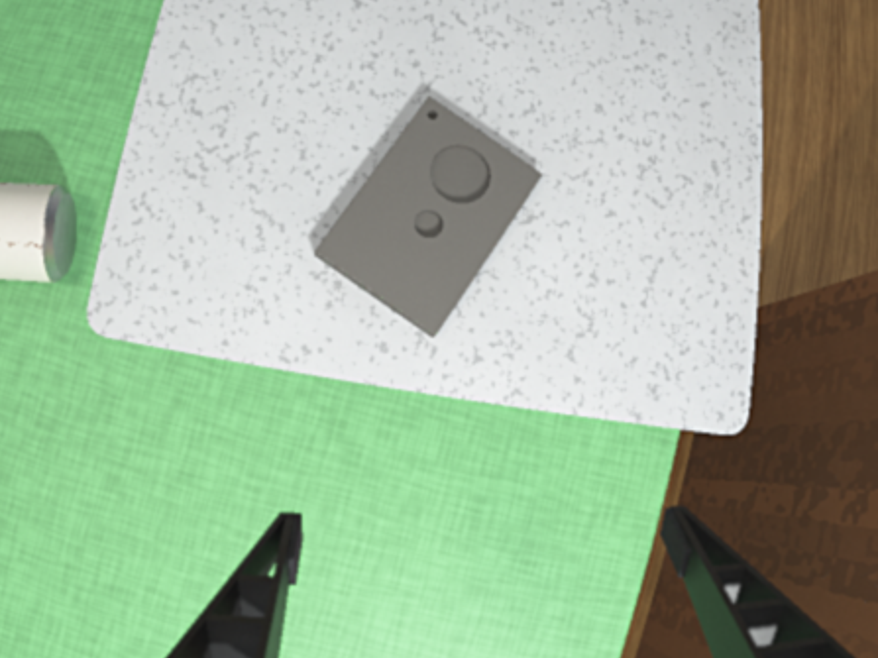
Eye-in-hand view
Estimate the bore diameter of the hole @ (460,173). Approximately 0.035 m
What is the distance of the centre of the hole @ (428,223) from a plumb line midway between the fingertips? Approximately 0.139 m
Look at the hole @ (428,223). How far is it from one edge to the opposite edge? Approximately 0.016 m
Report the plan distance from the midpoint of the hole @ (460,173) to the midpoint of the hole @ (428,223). Approximately 0.035 m
